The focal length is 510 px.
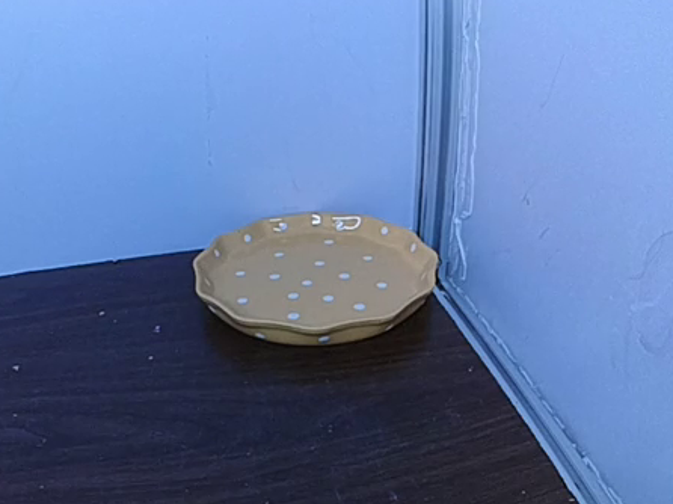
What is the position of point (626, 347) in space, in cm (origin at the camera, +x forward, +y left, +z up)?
(27.0, -17.5, -5.4)

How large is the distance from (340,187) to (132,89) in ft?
0.711

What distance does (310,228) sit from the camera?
0.484m

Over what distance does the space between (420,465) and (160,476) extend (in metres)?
0.139

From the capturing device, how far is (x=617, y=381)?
0.278m

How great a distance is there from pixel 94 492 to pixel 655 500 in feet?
1.037

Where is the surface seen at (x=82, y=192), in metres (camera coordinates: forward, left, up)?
(0.438, 0.237, 0.059)

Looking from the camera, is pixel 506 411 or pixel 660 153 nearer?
pixel 660 153

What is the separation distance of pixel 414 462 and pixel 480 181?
266 millimetres

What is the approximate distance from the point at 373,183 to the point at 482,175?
0.374 ft

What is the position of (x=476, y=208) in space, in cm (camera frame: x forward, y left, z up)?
(45.3, -12.6, 4.0)

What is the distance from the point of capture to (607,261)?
286mm

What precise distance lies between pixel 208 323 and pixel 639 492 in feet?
1.050

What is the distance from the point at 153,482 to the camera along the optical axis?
0.237m

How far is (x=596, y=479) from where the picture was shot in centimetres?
26.1

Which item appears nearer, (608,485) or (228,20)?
(608,485)

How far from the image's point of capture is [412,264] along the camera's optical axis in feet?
1.379

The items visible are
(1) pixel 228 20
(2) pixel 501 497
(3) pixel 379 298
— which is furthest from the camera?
(1) pixel 228 20

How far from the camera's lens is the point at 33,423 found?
0.268 metres

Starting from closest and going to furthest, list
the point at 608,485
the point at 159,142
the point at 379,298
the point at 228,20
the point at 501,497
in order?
the point at 501,497 → the point at 608,485 → the point at 379,298 → the point at 228,20 → the point at 159,142

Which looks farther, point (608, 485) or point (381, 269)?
point (381, 269)

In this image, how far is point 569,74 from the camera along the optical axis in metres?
0.300

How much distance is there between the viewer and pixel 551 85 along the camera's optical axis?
1.049ft
